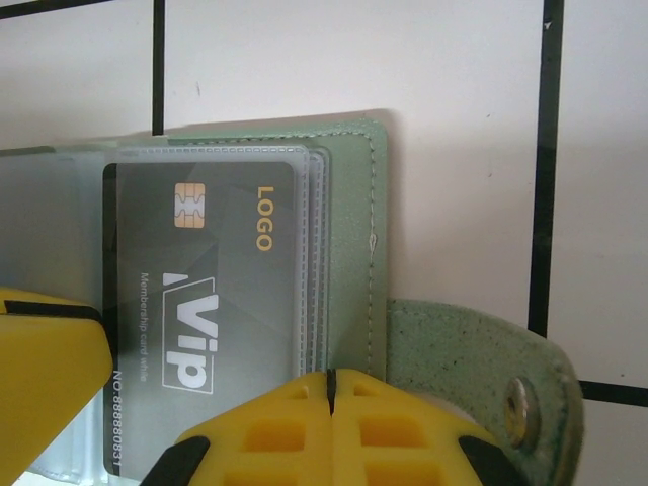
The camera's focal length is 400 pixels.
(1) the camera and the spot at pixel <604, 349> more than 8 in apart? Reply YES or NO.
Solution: NO
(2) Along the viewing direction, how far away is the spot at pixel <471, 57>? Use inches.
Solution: 3.5
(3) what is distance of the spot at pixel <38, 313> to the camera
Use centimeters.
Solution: 10.1
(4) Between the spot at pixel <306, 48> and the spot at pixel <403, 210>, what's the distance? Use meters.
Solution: 0.047
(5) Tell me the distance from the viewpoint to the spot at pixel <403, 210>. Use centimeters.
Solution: 9.4
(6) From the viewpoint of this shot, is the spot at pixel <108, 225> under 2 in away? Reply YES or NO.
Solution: NO
